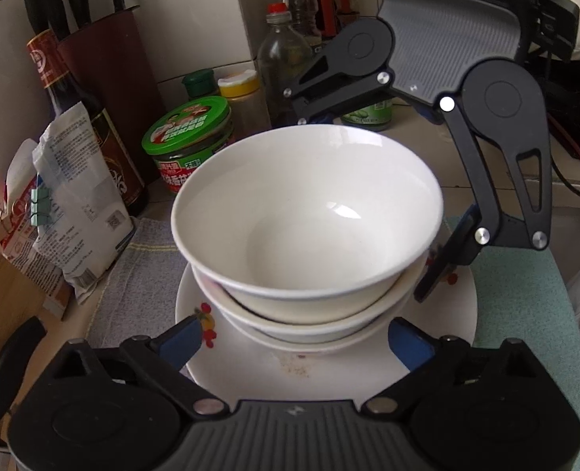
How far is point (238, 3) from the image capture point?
0.873ft

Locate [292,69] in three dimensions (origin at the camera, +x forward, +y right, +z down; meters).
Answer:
(0.314, 0.002, -0.199)

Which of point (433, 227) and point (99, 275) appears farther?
point (99, 275)

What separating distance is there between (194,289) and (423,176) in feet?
0.481

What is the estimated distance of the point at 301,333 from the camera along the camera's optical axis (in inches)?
3.86

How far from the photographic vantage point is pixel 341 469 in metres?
0.038

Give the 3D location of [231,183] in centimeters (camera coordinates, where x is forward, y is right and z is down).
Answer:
(14.2, -2.9, -2.6)

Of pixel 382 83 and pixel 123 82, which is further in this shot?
pixel 123 82

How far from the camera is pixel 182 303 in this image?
0.169 meters

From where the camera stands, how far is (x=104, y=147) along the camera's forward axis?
0.249 m

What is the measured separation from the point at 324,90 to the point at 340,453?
0.598 ft

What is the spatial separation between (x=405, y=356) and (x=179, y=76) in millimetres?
413

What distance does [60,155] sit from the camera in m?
0.200

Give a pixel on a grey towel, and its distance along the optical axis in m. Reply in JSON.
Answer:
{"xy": [140, 269], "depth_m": 0.255}

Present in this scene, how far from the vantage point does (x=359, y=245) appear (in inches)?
5.50

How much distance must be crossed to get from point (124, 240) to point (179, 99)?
0.708ft

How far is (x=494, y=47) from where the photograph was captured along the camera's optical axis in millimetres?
90

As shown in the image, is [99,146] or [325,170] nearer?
[325,170]
